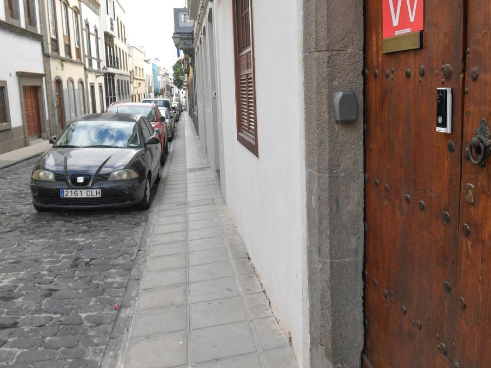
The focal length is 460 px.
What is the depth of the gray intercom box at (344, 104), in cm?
226.0
